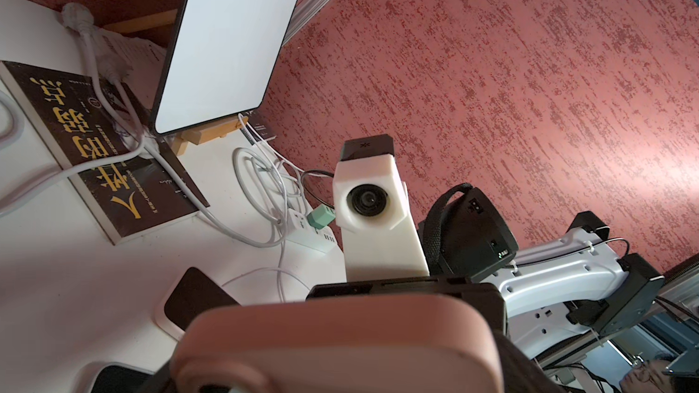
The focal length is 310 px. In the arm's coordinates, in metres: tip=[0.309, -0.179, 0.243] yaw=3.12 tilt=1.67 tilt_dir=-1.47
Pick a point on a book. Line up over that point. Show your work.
Book: pixel (95, 154)
Going straight down, the gripper lands: below the image
Error right in the image: about -0.166 m
Error up in the image: about 0.250 m
Image right, in the arm's axes = (cos(yaw), sin(yaw)) = (cos(3.12), sin(3.12)) = (-1.000, 0.022)
Image up, in the arm's axes = (-sin(yaw), cos(yaw)) = (-0.022, -1.000)
Move = error right * image right + error up * image up = -0.166 * (-1.000, 0.022) + 0.250 * (-0.022, -1.000) = (0.161, -0.254) m
Target = tip + move = (0.309, -0.179) + (0.161, -0.254) = (0.470, -0.433) m
Length of the move = sqrt(0.161^2 + (-0.254)^2) = 0.301 m
Lined up to begin with (within 0.02 m)? 0.301 >= 0.02, so no
